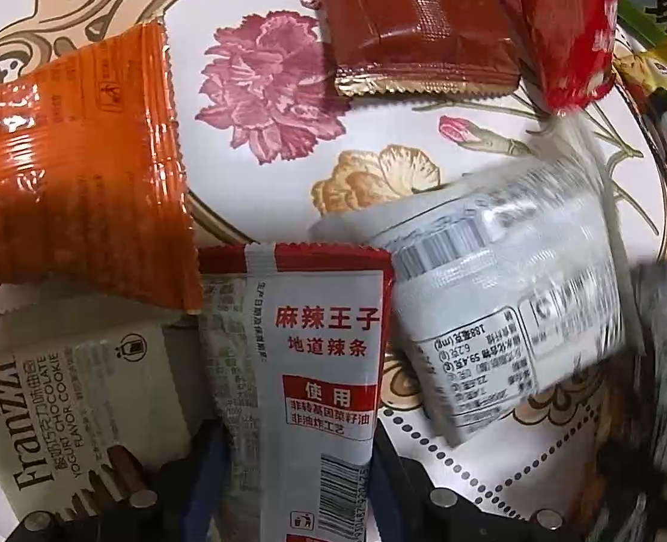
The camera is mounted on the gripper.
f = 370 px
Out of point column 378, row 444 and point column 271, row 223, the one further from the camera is point column 271, row 223.
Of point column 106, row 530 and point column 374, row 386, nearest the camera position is point column 106, row 530.
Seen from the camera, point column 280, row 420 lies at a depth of 3.5 in.
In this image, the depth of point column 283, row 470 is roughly 3.6 in.
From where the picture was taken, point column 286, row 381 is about 3.4 in away.
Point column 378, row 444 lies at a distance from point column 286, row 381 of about 1.2 in.
